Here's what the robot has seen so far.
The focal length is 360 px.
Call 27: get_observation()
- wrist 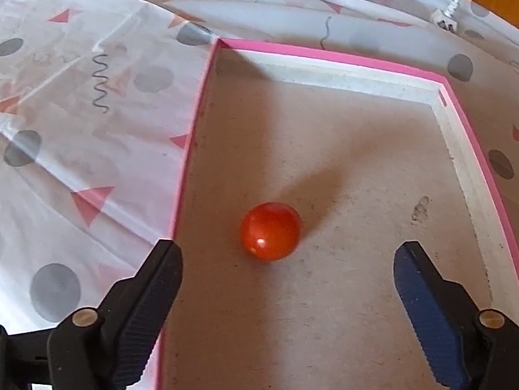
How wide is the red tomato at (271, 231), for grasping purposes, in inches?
1.2 inches
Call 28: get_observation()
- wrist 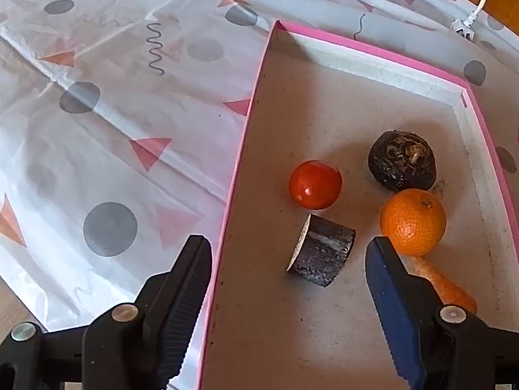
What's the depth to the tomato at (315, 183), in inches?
7.6 inches
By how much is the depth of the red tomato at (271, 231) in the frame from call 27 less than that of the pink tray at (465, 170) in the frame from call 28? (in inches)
4.0 inches
